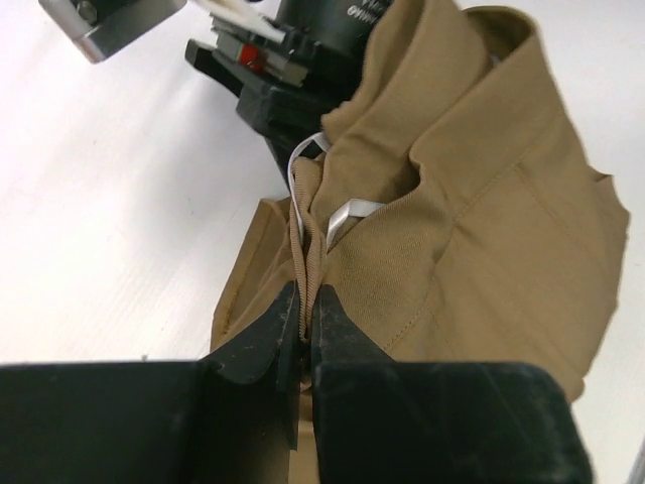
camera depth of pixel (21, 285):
247 millimetres
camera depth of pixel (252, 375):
66 millimetres
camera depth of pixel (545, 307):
212 millimetres
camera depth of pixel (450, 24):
159 millimetres
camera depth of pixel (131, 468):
29 millimetres
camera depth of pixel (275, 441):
68 millimetres
